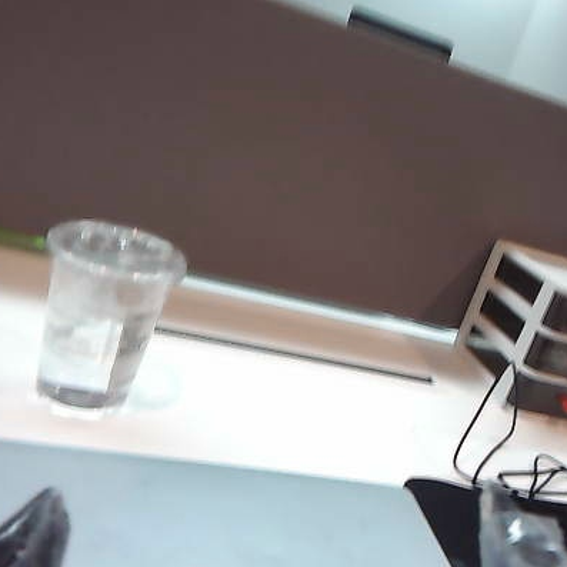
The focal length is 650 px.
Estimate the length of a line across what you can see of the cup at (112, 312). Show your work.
Actual size ~ 13.6 cm
Edge pixels: (106, 407), (118, 226)
Apparent size = sqrt((118 - 106)**2 + (407 - 226)**2) = 181 px
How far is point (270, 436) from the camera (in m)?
0.527
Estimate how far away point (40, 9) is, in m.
0.628
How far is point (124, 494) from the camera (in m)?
0.382
